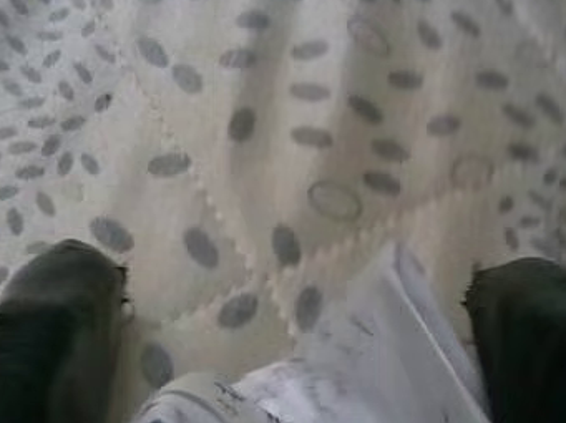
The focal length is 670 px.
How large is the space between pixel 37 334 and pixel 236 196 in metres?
0.07

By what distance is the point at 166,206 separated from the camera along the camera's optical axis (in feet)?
0.42

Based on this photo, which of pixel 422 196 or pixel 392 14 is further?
pixel 392 14

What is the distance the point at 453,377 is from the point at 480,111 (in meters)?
0.09

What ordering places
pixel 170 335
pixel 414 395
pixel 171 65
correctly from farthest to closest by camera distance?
1. pixel 171 65
2. pixel 170 335
3. pixel 414 395

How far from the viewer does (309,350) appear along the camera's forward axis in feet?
0.38

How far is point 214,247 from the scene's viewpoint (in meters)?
0.12

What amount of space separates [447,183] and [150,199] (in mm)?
63

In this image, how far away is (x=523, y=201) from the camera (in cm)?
15.0

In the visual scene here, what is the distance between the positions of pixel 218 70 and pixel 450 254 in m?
0.06

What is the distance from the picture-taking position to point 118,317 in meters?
0.11

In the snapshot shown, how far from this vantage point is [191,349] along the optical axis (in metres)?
0.12

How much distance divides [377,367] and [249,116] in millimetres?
64

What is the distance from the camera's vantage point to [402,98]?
6.08 inches

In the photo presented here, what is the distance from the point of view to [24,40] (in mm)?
137

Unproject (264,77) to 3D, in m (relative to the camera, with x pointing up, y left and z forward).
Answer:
(0.029, 0.004, 0.147)

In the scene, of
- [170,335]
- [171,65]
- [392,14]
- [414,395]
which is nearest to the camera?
[414,395]

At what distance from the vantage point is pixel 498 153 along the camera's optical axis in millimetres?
154

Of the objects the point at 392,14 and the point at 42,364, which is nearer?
the point at 42,364

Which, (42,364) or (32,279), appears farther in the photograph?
(32,279)

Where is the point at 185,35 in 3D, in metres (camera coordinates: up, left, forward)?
(0.038, 0.021, 0.147)

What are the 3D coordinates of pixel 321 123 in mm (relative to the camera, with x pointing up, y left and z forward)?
(18, -8, 145)
